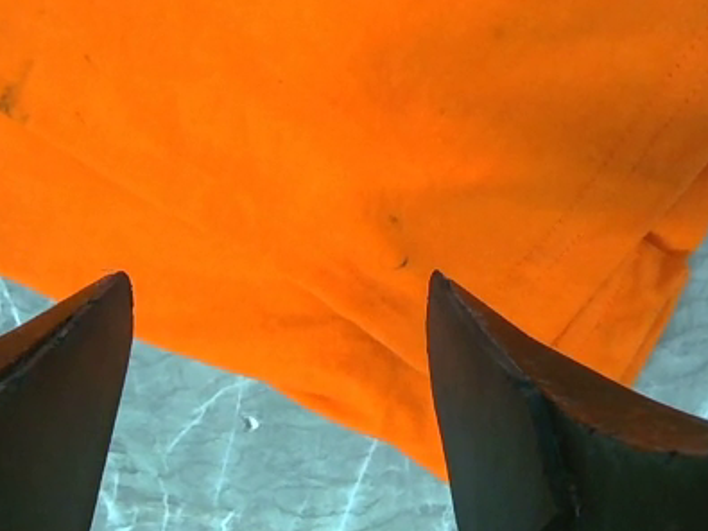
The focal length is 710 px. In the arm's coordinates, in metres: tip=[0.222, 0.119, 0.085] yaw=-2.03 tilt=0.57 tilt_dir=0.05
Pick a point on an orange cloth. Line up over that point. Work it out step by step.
Orange cloth: pixel (237, 42)
Where the gripper would land: (356, 179)
Error right in the image ≈ -0.037 m
Error up in the image ≈ 0.040 m
Image right, in the arm's axes = (cos(yaw), sin(yaw)) = (cos(-2.03), sin(-2.03)) = (-0.443, -0.896)
Image up, in the arm's axes = (-sin(yaw), cos(yaw)) = (0.896, -0.443)
Move = error right × image right + error up × image up = -0.037 × (-0.443, -0.896) + 0.040 × (0.896, -0.443) = (0.052, 0.015) m
New position = tip + move = (0.222, 0.119) + (0.052, 0.015) = (0.274, 0.134) m
Length of the move = √(0.052² + 0.015²) = 0.054 m
Lined up to begin with (within 0.02 m)? 0.054 ≥ 0.02, so no
